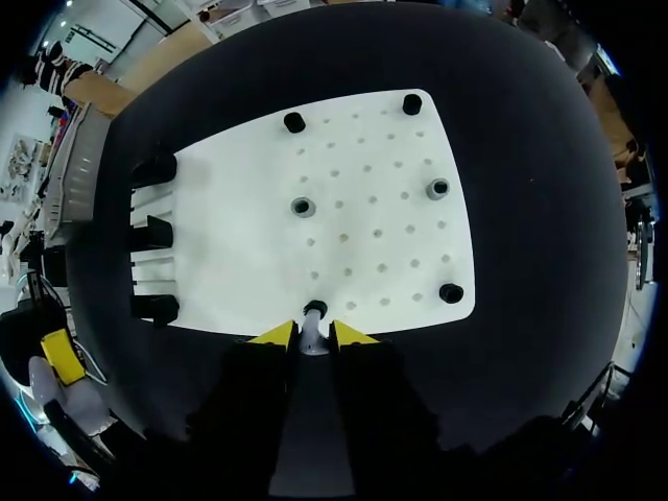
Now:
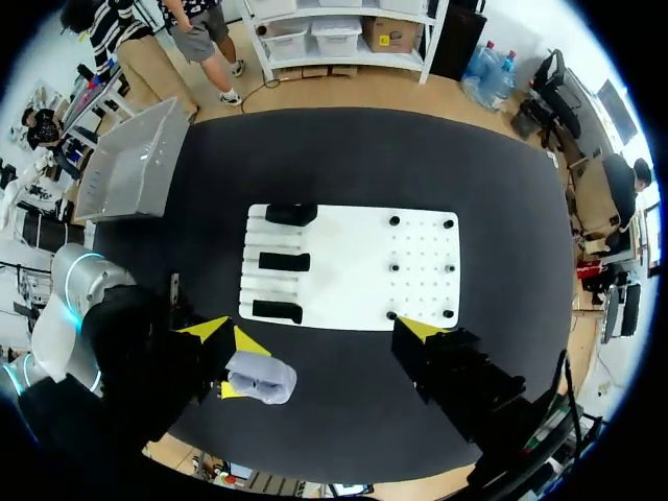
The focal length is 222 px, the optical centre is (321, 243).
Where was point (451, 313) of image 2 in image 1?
[458, 291]
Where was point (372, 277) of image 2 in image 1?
[269, 234]
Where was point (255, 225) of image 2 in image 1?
[138, 199]
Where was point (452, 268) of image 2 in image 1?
[442, 188]
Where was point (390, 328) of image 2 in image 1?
[323, 333]
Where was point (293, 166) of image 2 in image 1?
[177, 113]
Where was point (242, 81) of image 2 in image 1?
hidden
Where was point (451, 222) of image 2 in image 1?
[417, 100]
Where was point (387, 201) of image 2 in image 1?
[291, 102]
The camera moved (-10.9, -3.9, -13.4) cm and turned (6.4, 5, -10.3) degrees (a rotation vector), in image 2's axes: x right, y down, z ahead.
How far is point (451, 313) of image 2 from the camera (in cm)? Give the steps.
Same point in image 1: (458, 291)
Lens distortion: too large to triangulate
Estimated depth ~ 24.1 cm
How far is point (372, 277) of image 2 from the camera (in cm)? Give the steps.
Same point in image 1: (269, 234)
Lens distortion: small
Corrected for the turn = (269, 234) rotated by (-6.4, -5, 10.3) degrees = (248, 248)
Disparity in x = 248 - 372 = -124 px
Pixels from centre = 248 - 321 = -73 px
Depth = (focal length * move right - pixels from centre * move ahead) / disparity = (222 * (-10.9) - (-73) * (-13.4)) / (-124) = (-2419.8 - 978.2) / (-124) = -3398 / (-124) = 27.4 cm
